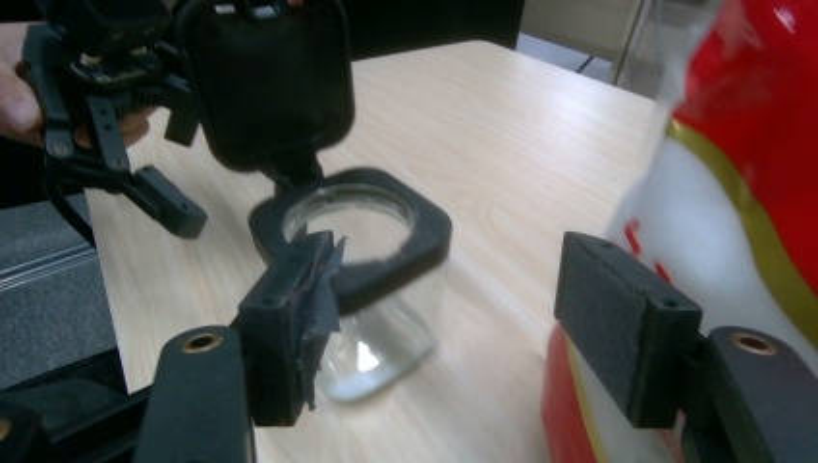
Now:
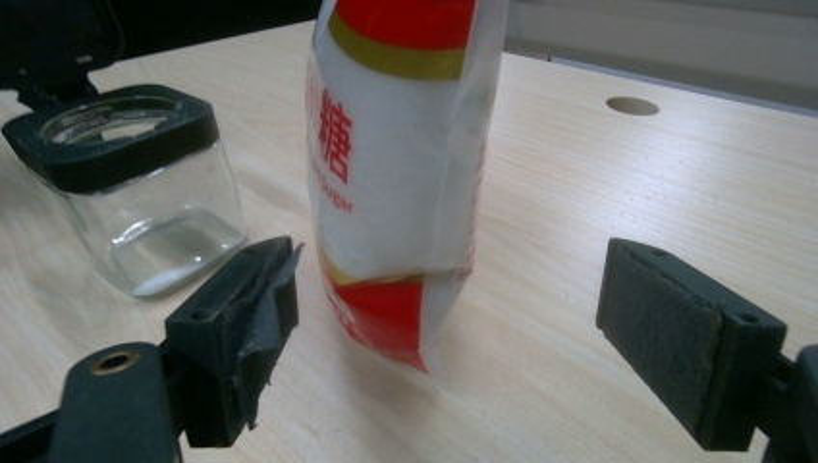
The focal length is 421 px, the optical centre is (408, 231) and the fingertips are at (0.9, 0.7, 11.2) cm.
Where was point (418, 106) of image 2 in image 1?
out of view
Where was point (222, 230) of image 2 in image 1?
[421, 334]
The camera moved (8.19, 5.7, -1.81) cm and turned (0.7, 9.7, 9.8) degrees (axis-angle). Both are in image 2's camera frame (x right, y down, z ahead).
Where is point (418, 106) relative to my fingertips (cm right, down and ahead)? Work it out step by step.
Same point in image 1: out of view, so can't triangulate
Depth by eye ≈ 10.2 cm
Right of the camera = (x - centre x) * depth / focal length = (418 - 408) * 10.2 / 421 = 0.2 cm
Down from the camera = (y - centre y) * depth / focal length = (106 - 231) * 10.2 / 421 = -3.0 cm
From the fingertips = (right, down, depth) - fingertips = (0.2, -3.0, 10.2) - (0.9, 0.7, 11.2) = (-0.7, -3.7, -1.0) cm
Would the fingertips close on that exact spot? no
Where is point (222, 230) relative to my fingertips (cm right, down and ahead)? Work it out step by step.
Same point in image 1: (421, 334)
Lens distortion: small
Corrected for the turn = (421, 334) rotated by (-0.7, -9.7, -9.8) degrees = (368, 342)
Disparity in x = 368 - 222 = 146 px
Pixels from centre = 368 - 408 = -40 px
Depth = (focal length * move right - pixels from centre * move ahead) / disparity = (421 * 8.19 - (-40) * (-1.81)) / 146 = (3447.99 - 72.4) / 146 = 3375.59 / 146 = 23.1 cm
Right of the camera = (x - centre x) * depth / focal length = (222 - 408) * 23.1 / 421 = -10.2 cm
Down from the camera = (y - centre y) * depth / focal length = (230 - 231) * 23.1 / 421 = -0.1 cm
From the fingertips = (right, down, depth) - fingertips = (-10.2, -0.1, 23.1) - (0.9, 0.7, 11.2) = (-11.1, -0.8, 11.9) cm
Would the fingertips close on that exact spot? no
